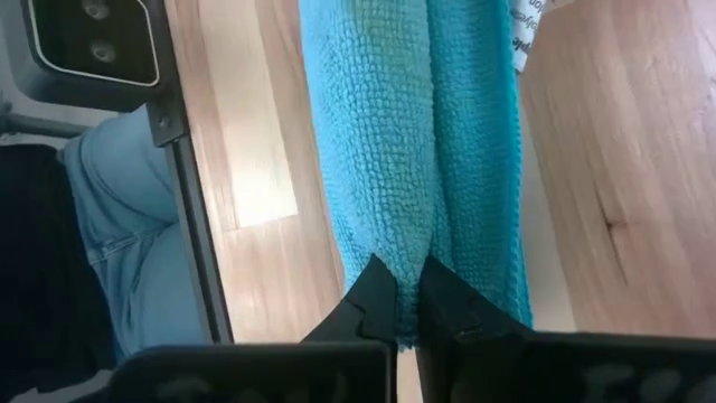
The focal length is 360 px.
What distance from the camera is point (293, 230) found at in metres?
0.162

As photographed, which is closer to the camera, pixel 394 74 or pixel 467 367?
pixel 467 367

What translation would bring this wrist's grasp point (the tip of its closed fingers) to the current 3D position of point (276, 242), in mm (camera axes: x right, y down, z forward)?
(-49, -1, 58)

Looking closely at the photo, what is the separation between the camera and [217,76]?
17.5 cm

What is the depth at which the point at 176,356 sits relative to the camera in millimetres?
34

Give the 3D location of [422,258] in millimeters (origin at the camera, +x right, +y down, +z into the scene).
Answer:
(17, 15, 97)

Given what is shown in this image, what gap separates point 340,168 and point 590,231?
2.91 inches

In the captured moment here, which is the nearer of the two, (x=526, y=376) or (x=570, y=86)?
(x=526, y=376)

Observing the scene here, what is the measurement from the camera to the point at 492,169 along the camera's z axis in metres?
0.107

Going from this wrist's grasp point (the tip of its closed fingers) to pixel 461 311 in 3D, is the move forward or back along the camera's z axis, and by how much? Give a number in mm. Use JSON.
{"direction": "back", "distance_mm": 41}

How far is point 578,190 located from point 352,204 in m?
0.065

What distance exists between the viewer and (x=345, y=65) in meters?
0.102

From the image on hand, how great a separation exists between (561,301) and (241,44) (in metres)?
0.165

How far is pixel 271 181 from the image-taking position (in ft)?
0.543

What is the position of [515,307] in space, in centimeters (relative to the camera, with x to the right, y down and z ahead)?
(4.6, 3.0, 10.6)

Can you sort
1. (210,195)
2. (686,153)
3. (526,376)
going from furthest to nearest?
1. (210,195)
2. (686,153)
3. (526,376)

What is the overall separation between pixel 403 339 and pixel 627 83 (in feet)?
0.295

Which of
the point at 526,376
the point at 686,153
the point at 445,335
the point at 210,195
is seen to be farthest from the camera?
the point at 210,195

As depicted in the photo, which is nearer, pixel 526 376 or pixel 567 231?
pixel 526 376

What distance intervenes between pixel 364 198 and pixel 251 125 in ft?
0.301

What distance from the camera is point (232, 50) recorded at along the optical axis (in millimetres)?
169

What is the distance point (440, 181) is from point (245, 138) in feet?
0.335

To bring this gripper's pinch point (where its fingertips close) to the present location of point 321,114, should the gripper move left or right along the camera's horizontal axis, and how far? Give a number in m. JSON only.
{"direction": "left", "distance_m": 0.022}

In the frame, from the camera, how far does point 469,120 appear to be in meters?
0.108

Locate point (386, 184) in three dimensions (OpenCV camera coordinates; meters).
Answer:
(0.007, -0.005, 0.099)

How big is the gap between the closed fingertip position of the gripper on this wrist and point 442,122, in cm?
4.5

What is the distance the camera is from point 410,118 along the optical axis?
102mm
